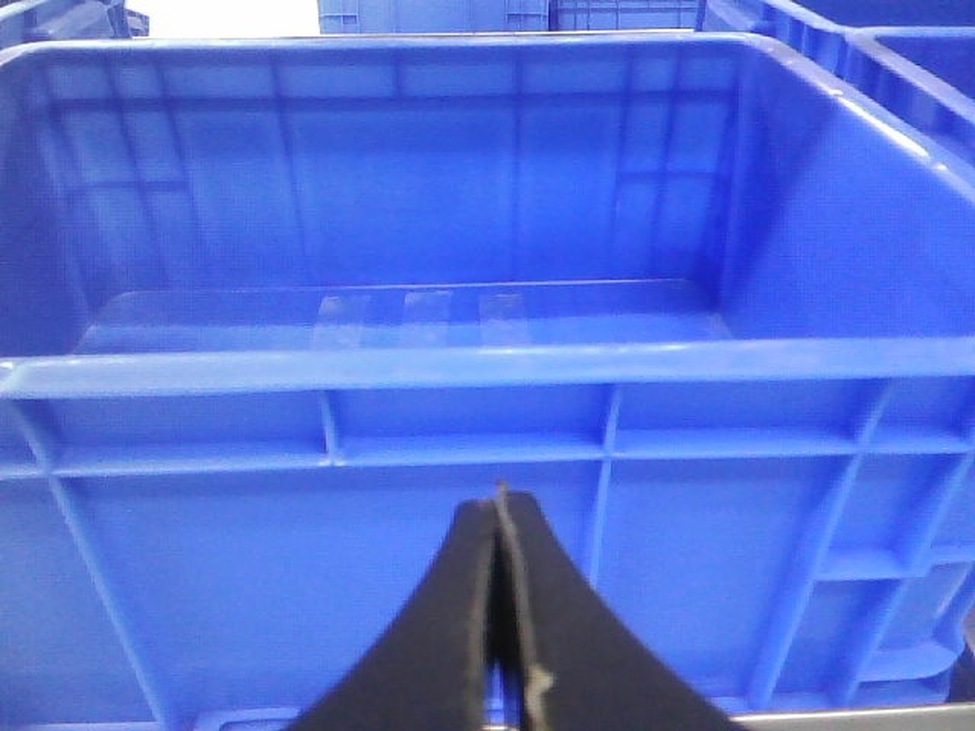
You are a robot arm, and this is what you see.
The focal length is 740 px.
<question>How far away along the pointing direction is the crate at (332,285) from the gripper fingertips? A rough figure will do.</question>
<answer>37 centimetres</answer>
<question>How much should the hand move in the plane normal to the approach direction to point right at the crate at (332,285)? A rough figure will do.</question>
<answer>10 centimetres left, 6 centimetres down</answer>
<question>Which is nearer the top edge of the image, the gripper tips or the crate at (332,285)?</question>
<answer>the crate at (332,285)</answer>
